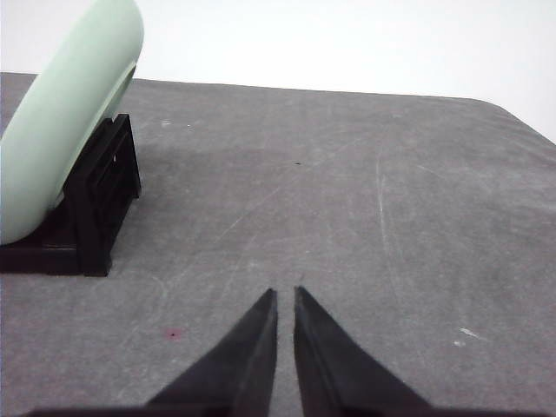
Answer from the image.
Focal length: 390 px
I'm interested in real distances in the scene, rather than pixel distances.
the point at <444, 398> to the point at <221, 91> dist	55.5 centimetres
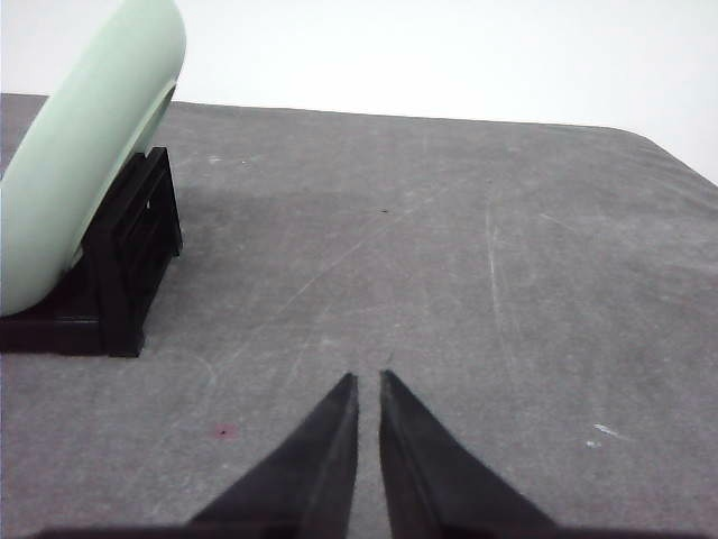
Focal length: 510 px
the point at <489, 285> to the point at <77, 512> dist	27.5 centimetres
